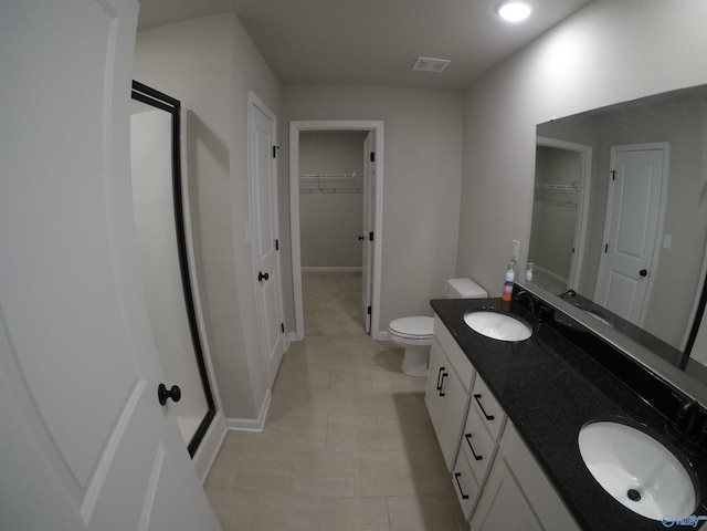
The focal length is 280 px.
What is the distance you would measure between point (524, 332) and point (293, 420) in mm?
1588

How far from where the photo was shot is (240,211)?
1.58 m

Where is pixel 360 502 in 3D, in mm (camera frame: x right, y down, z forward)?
(37, 1229, 1445)

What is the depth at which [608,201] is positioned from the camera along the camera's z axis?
1204 millimetres

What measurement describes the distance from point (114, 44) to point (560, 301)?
77.4 inches

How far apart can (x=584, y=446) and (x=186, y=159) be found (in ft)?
6.60

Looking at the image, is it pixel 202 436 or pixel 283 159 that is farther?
pixel 283 159

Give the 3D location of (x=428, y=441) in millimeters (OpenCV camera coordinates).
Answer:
(478, 1130, 1786)

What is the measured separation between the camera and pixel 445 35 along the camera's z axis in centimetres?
156

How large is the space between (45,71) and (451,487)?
2.14m

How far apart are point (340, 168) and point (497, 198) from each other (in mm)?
3116

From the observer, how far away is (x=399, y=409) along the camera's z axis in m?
2.05

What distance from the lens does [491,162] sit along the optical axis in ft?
6.74

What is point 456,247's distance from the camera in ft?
8.98

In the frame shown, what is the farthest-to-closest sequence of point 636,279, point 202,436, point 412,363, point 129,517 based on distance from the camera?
point 412,363 → point 202,436 → point 636,279 → point 129,517

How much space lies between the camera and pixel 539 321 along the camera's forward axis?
1.51 metres

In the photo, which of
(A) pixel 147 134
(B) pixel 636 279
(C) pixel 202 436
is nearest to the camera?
(B) pixel 636 279

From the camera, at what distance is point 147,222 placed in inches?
58.2

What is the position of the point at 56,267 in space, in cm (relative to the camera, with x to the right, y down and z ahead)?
(-52, 0, 48)

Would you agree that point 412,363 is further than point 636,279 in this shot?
Yes

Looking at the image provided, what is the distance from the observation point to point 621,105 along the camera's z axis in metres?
1.12

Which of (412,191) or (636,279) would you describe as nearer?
(636,279)

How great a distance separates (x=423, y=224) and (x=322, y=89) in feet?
4.86
